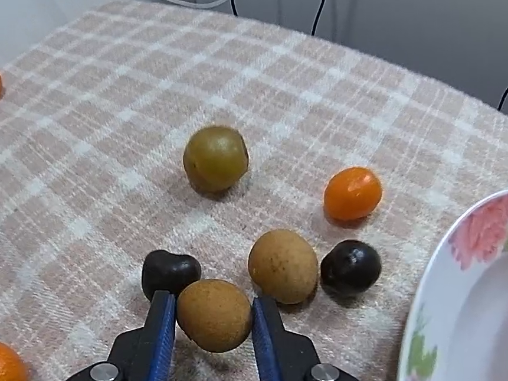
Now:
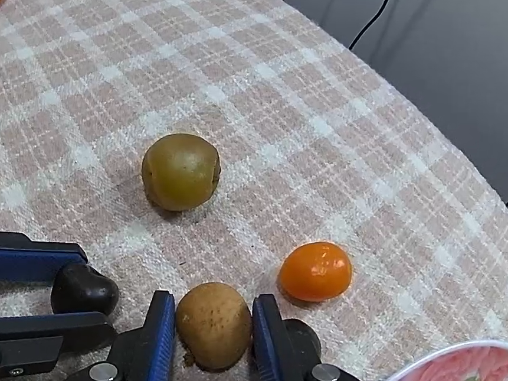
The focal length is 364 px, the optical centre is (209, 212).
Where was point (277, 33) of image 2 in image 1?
[248, 42]
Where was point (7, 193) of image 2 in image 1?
[73, 227]
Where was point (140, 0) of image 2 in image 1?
[125, 54]
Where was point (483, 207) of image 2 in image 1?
[468, 110]
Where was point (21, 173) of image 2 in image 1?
[80, 208]
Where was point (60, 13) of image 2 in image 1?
[61, 85]
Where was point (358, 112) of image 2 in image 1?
[336, 77]
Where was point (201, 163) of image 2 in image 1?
[231, 141]
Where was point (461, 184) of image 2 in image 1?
[442, 101]
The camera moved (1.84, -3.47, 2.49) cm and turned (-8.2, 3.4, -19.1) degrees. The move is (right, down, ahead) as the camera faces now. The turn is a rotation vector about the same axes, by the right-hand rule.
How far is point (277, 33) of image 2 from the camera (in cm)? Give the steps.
Match in image 1: (248, 42)
Lens distortion: too large to triangulate
Depth ≈ 22.4 cm
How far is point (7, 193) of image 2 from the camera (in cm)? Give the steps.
Match in image 1: (73, 227)
Lens distortion: too large to triangulate
Depth ≈ 15.2 cm
